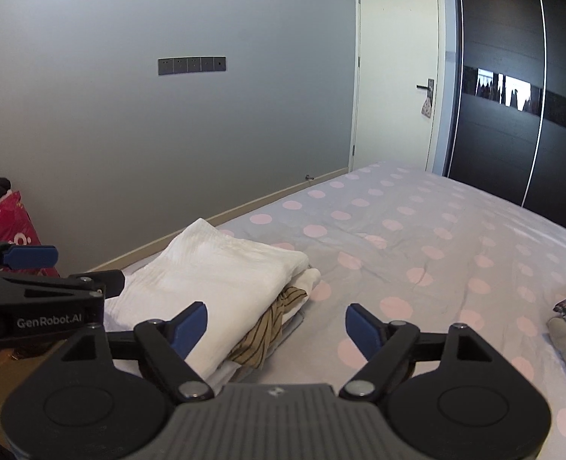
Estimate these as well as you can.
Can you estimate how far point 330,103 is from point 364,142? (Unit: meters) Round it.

0.61 metres

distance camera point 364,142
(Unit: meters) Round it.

2.70 metres

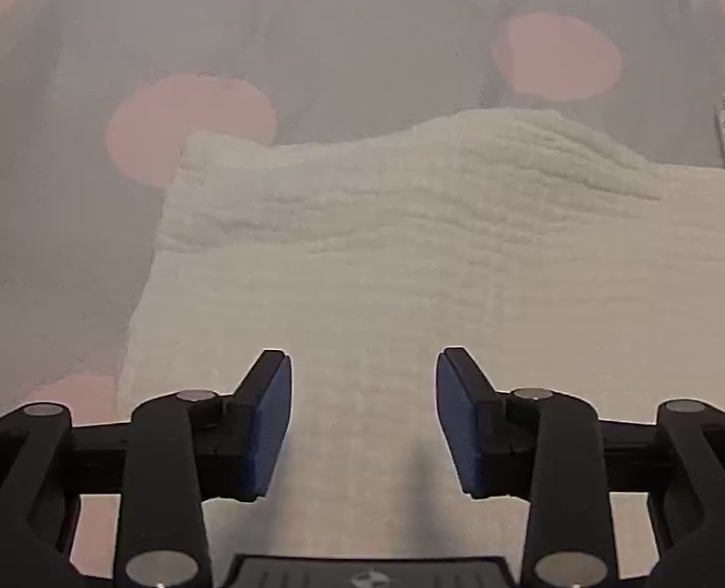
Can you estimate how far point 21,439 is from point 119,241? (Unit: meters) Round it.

0.18 metres

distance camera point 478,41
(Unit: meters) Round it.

0.34 metres

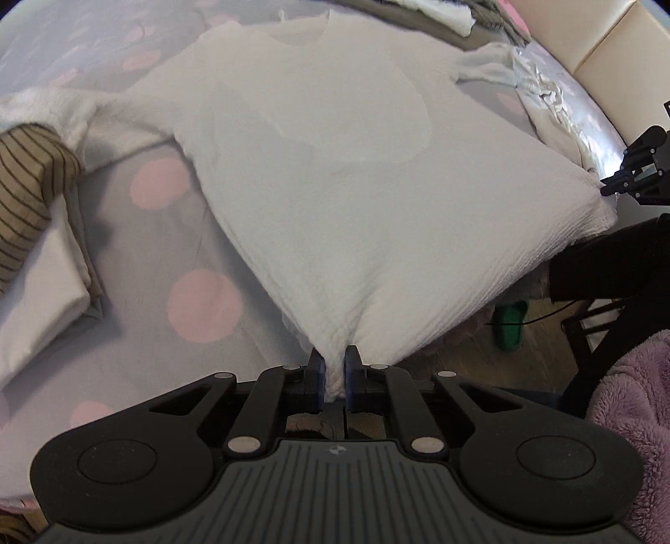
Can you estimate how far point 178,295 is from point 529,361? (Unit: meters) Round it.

1.04 metres

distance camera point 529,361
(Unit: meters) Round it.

0.88 metres

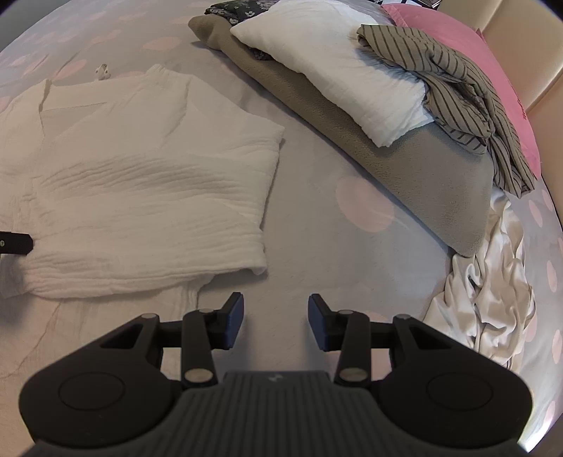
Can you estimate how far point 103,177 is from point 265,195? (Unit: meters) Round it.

0.17 metres

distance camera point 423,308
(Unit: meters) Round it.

0.23 metres

